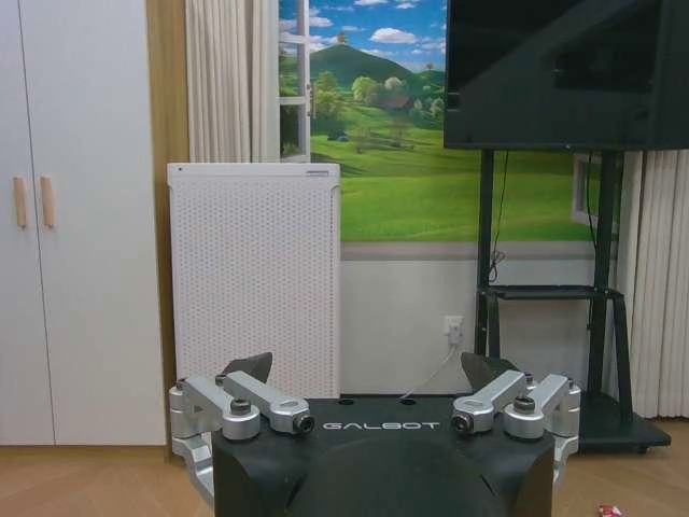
Q1. Depth to the surface at column 336, row 335, please. Answer in m. Format: JSON
A1. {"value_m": 1.42}

Q2. Need depth of the surface at column 197, row 241 from the camera. Answer in m. Format: JSON
A2. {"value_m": 1.37}

Q3. What depth does the camera see the surface at column 207, row 296 at? Answer in m. Format: JSON
A3. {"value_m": 1.39}

Q4. If I'm looking through this camera, how far away is the surface at column 177, row 167? Answer in m. Format: JSON
A4. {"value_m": 1.34}

Q5. distance from camera to the surface at column 478, row 182? Answer in m. Format: JSON
A5. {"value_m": 1.85}

Q6. The surface at column 449, row 74 — depth? Answer in m. Format: JSON
A6. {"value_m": 1.55}

